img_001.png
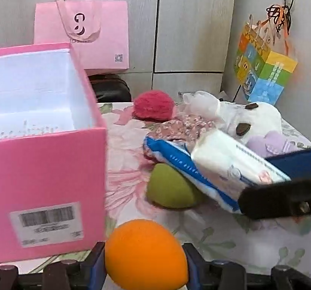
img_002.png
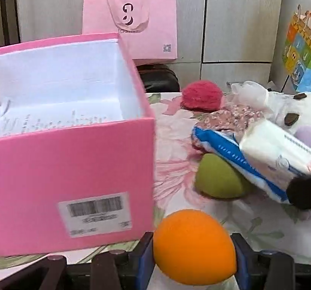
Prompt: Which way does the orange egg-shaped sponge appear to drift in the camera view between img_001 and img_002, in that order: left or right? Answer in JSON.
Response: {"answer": "right"}

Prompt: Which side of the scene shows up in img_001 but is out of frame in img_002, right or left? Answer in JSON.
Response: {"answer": "right"}

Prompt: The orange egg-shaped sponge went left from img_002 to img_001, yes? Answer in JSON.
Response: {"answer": "yes"}

